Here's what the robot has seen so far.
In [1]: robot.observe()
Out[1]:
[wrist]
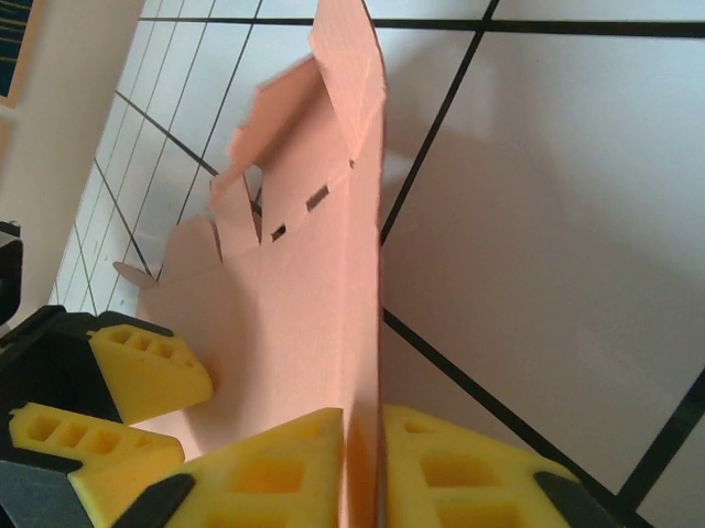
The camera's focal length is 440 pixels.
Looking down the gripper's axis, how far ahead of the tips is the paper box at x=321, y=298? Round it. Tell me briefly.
0.08m forward.
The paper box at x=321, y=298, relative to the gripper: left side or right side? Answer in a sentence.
I'd say left.
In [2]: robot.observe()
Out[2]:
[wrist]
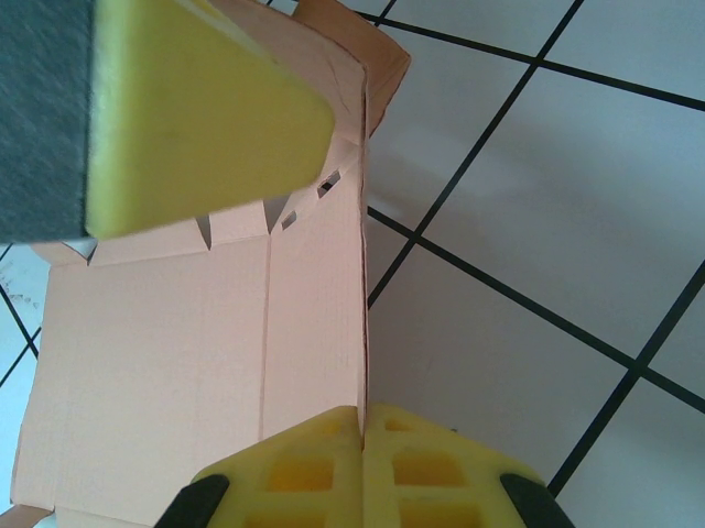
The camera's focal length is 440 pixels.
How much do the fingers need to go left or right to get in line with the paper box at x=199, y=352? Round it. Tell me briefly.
Should be 0.08m left.
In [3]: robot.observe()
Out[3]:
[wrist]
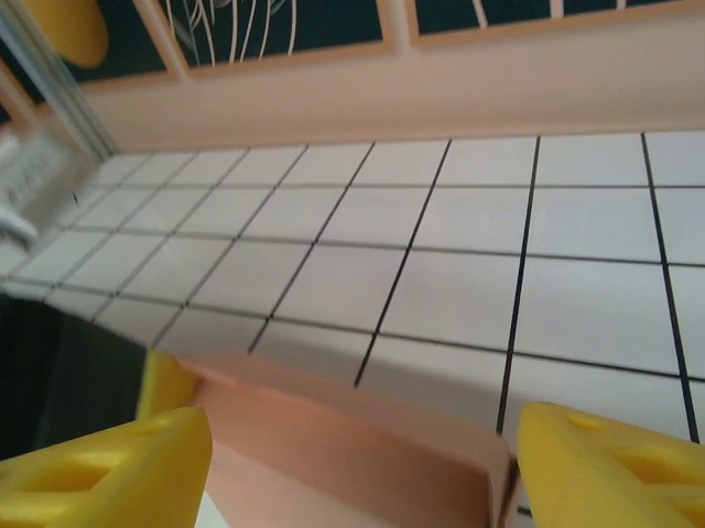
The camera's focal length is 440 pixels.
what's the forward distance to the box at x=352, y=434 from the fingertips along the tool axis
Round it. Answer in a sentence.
It's 0.06m.
